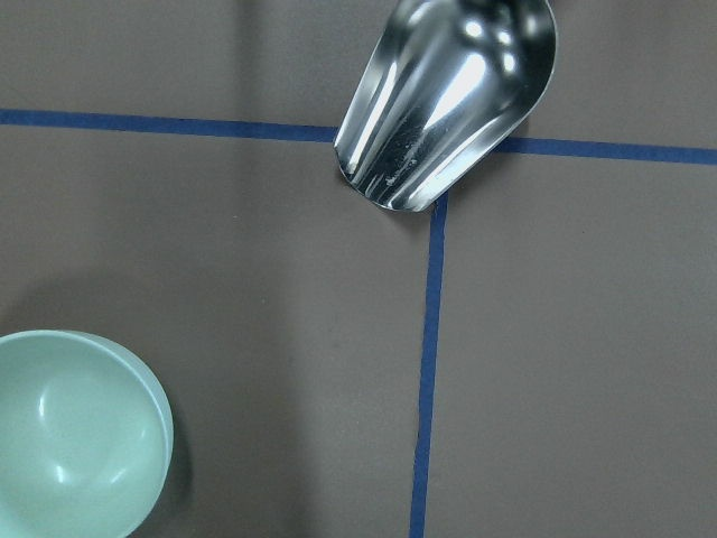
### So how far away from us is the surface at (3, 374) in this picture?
0.321 m

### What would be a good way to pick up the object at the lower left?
Pinch one side of the bowl's rim gently and lift it straight up, keeping it level.

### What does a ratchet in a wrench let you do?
It lets you keep turning a bolt one way by swinging the handle back and forth without lifting the wrench off.

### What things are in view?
A shiny metal scoop, a pale green bowl and blue lines on a grey-brown surface are in view.

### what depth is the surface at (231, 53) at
0.328 m

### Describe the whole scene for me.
A shiny metal scoop reaches in from the top over a grey-brown surface marked with blue lines. A pale green bowl sits at the lower left, partly cut off by the edge of the photo. The rest of the surface is clear apart from some soft shadows.

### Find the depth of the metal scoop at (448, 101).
0.310 m

